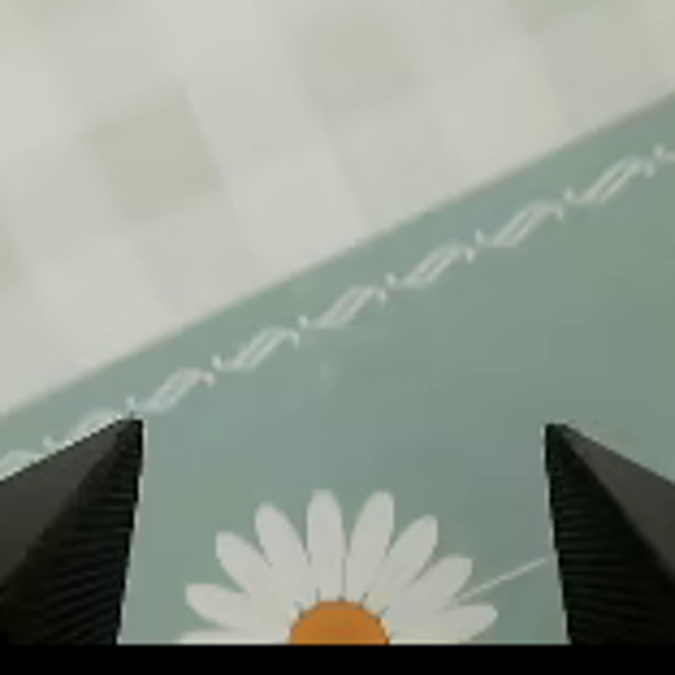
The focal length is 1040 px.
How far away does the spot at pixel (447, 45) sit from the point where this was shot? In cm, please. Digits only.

35.6

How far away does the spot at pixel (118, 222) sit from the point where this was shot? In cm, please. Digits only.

37.0

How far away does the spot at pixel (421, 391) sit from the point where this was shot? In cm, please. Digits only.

37.6

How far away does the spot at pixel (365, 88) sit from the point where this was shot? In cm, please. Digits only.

36.0

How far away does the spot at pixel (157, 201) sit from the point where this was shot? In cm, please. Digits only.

36.8

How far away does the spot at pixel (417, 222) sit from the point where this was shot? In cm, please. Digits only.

36.7

